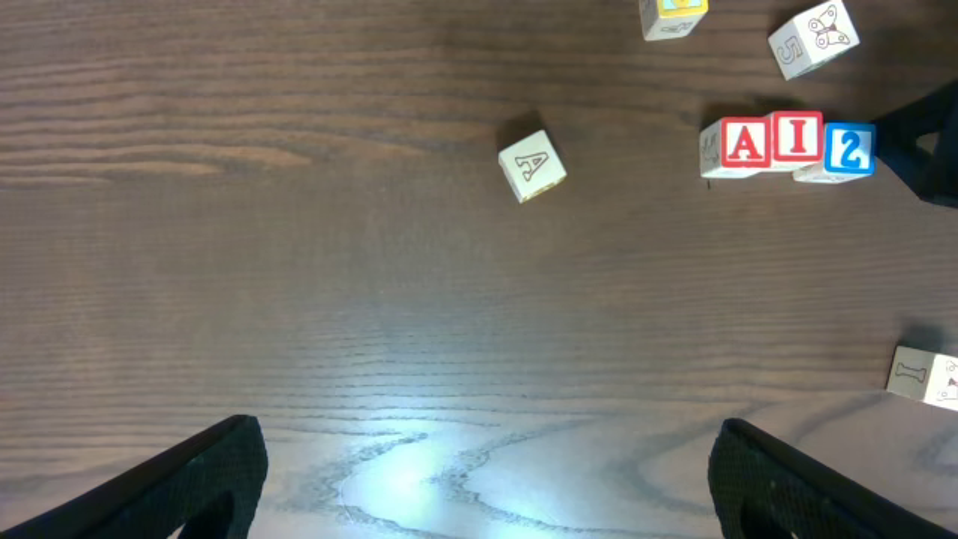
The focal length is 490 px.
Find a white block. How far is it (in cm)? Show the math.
Position in the image: (922, 376)
Edges: (921, 400), (932, 354)
Size in pixels = sqrt((932 - 921)**2 + (400 - 354)**2) = 47 px
Real size ~ 2.8 cm
Distance from the camera = focal length * real size / size in pixels = 490 * 2.8 / 47 = 29.2 cm
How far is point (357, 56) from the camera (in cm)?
31.6
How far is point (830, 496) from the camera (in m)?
0.065
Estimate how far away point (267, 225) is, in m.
0.317
